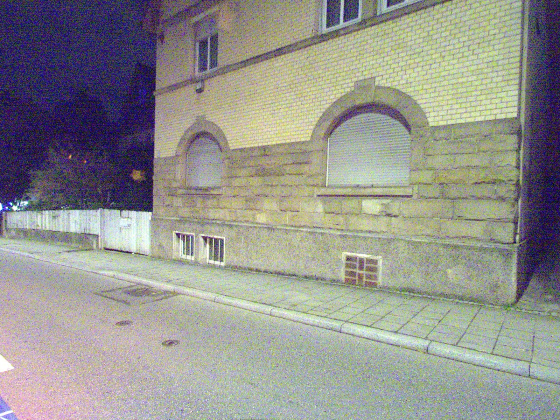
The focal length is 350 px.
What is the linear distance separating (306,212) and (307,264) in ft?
3.36

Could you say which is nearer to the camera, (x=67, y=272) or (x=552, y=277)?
(x=552, y=277)

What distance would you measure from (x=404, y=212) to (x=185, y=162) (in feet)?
21.0

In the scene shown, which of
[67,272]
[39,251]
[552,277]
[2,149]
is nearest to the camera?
[552,277]

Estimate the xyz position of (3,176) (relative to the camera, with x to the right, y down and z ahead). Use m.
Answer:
(-21.24, -2.49, 25.30)

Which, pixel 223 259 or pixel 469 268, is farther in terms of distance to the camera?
pixel 223 259

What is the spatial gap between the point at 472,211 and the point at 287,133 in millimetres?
3828

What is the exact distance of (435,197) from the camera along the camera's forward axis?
5.83 m

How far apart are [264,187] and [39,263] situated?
7796 millimetres

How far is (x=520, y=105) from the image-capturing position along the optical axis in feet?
17.1

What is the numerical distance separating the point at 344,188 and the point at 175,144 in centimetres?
562

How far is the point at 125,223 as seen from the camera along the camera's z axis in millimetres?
11804

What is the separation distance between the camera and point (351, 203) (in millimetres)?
6672

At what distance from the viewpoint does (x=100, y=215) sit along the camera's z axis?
12.8 meters

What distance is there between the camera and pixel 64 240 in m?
14.6

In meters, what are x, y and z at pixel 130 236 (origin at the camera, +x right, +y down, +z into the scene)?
(-5.15, 0.87, 11.64)

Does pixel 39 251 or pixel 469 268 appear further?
pixel 39 251

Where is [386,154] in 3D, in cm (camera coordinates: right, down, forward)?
(192, -97, 650)

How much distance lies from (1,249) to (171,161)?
9877mm

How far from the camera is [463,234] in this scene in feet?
18.2

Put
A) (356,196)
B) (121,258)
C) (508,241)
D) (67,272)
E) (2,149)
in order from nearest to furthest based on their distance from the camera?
(508,241) < (356,196) < (67,272) < (121,258) < (2,149)

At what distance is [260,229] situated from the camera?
797 cm

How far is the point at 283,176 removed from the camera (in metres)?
7.66
